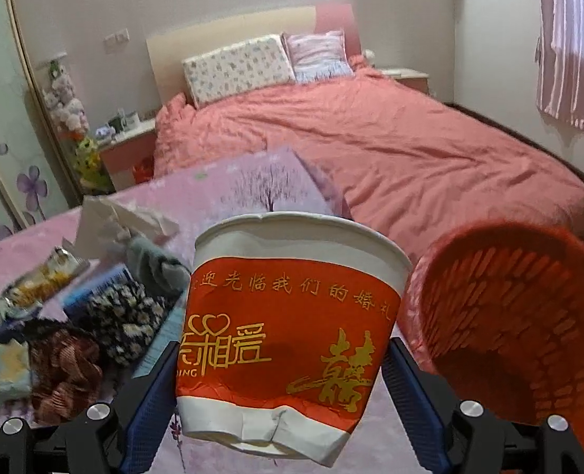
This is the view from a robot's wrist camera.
Given the plaid scrunchie @ column 66, row 373 and the spot at pixel column 520, row 276, return the one farther from the camera.
The spot at pixel column 520, row 276.

How far into the scene is the spot at pixel column 185, row 112, counting from the camera, in m?
1.734 metres.

Going by depth from the camera, is the spot at pixel column 103, row 133 the nearer one relative to the red-and-white paper cup @ column 287, row 336? Return a boolean.
False

If I'm looking through this camera, how far away is the crumpled white paper @ column 118, row 225, in m?
0.308 metres.

